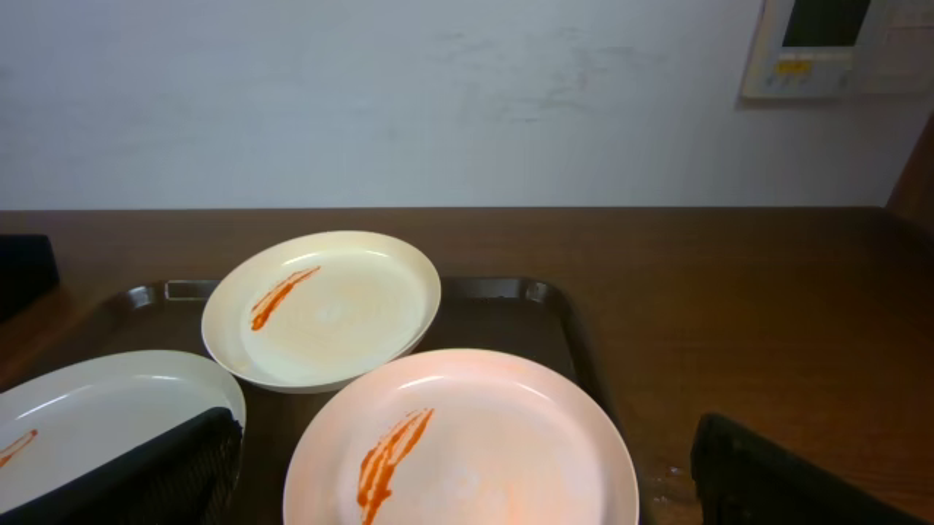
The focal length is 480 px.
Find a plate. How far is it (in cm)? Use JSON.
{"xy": [461, 438], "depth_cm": 29.4}
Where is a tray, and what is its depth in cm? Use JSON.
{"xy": [511, 315], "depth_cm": 41.6}
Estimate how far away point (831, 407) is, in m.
0.322
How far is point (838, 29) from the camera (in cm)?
52.2
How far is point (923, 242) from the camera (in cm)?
53.5
